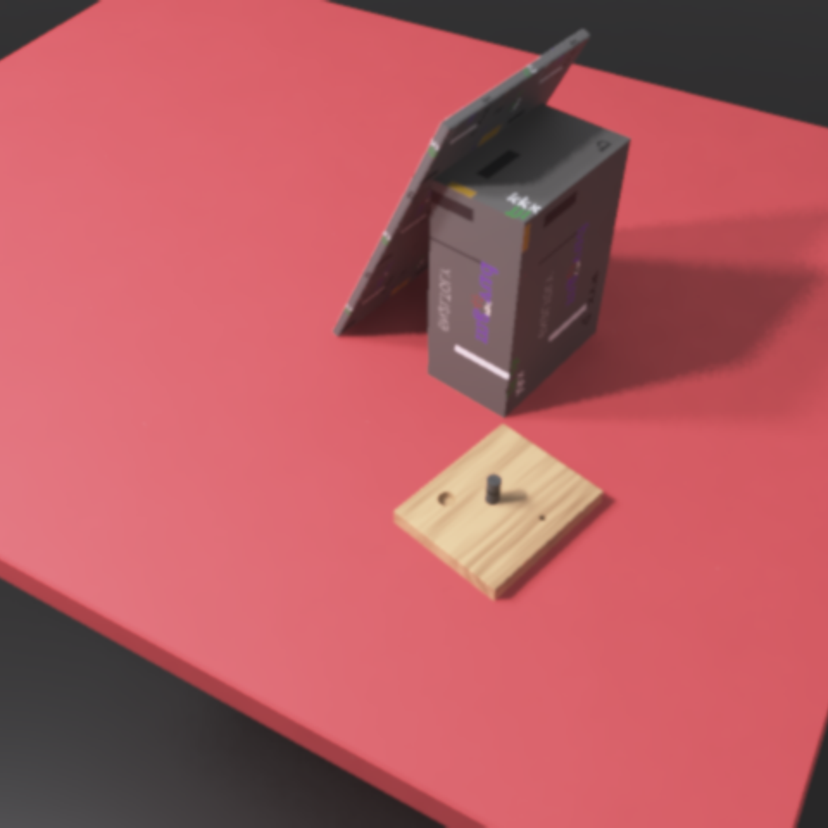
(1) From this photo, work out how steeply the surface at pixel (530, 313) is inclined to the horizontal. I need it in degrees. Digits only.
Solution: 90
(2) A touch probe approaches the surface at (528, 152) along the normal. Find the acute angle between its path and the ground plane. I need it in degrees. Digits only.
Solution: 90
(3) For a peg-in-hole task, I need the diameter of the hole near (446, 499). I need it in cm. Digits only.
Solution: 1.1
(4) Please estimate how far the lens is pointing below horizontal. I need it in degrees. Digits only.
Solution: 47
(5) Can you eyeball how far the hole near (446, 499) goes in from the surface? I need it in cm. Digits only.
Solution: 0.5
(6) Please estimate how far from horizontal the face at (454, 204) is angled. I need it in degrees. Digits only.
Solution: 90
